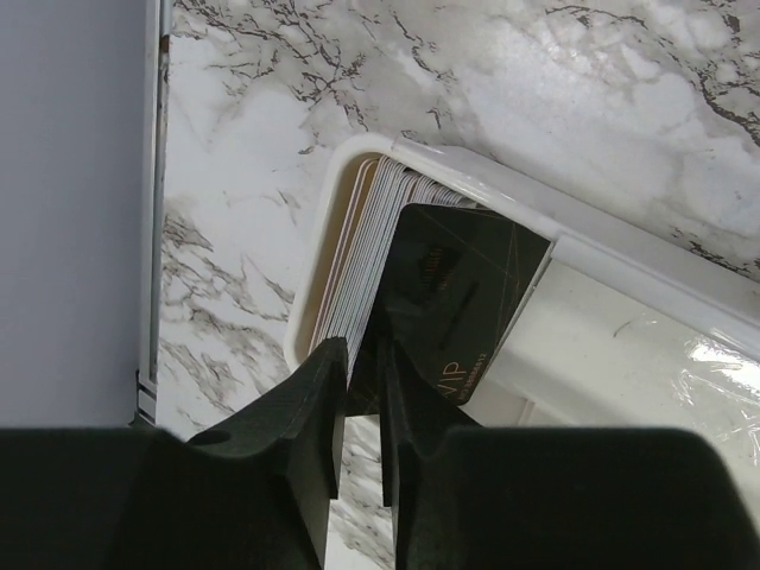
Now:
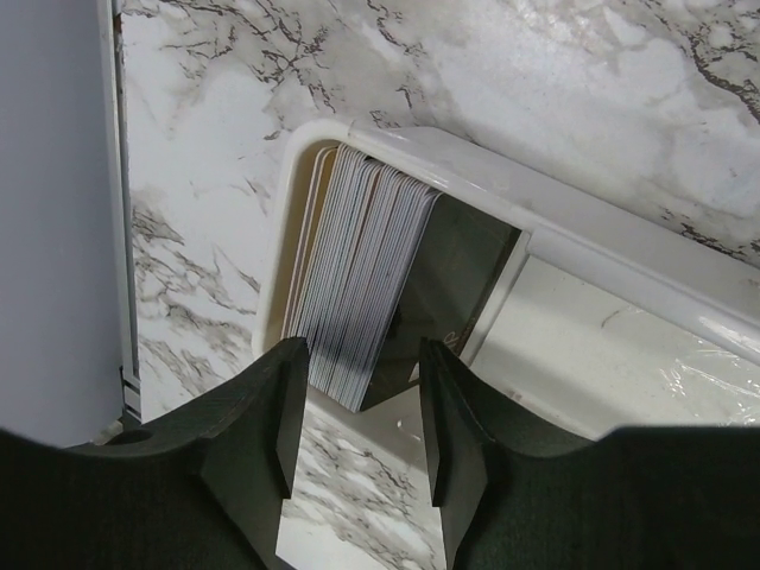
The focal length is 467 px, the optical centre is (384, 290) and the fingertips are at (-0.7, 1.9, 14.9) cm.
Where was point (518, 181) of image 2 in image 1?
[541, 196]
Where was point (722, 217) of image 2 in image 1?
[728, 237]
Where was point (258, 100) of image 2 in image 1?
[295, 117]
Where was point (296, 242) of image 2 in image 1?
[334, 246]
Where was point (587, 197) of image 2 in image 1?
[603, 214]
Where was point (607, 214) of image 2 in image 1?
[623, 229]
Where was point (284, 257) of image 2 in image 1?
[322, 260]
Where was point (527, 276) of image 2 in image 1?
[548, 285]
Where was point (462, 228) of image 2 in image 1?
[488, 239]
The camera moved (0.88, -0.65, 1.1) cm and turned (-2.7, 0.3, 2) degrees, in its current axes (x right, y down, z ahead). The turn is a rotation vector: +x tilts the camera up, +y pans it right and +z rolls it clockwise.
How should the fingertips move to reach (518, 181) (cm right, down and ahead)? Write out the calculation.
In image 1: (541, 196)
Lens distortion: small
With the camera's turn undone = (541, 196) rotated by (2.7, -0.3, -2) degrees = (536, 168)
Parallax in x = 536 − 518 = 18 px
Pixels from centre = 536 − 384 = 152 px
Depth = (focal length × move right − pixels from centre × move ahead) ÷ parallax = (467 × 0.88 − 152 × 1.1) ÷ 18 = (410.96 − 167.2) ÷ 18 = 243.76 ÷ 18 = 13.5 cm
Right of the camera = (x − centre x) × depth ÷ focal length = (518 − 384) × 13.5 ÷ 467 = 3.9 cm
Down from the camera = (y − centre y) × depth ÷ focal length = (181 − 290) × 13.5 ÷ 467 = -3.2 cm
Offset = (right, down, depth) − fingertips = (3.9, -3.2, 13.5) − (-0.7, 1.9, 14.9) = (4.6, -5.1, -1.4) cm
Between the fingers? no
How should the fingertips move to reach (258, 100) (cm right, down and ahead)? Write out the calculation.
In image 1: (295, 117)
Lens distortion: small
With the camera's turn undone = (295, 117) rotated by (2.7, -0.3, -2) degrees = (284, 95)
Parallax in x = 284 − 258 = 26 px
Pixels from centre = 284 − 384 = -100 px
Depth = (focal length × move right − pixels from centre × move ahead) ÷ parallax = (467 × 0.88 − (-100) × 1.1) ÷ 26 = (410.96 − (-110)) ÷ 26 = 520.96 ÷ 26 = 20.0 cm
Right of the camera = (x − centre x) × depth ÷ focal length = (258 − 384) × 20.0 ÷ 467 = -5.4 cm
Down from the camera = (y − centre y) × depth ÷ focal length = (100 − 290) × 20.0 ÷ 467 = -8.1 cm
Offset = (right, down, depth) − fingertips = (-5.4, -8.1, 20.0) − (-0.7, 1.9, 14.9) = (-4.7, -10.0, 5.1) cm
Between the fingers? no
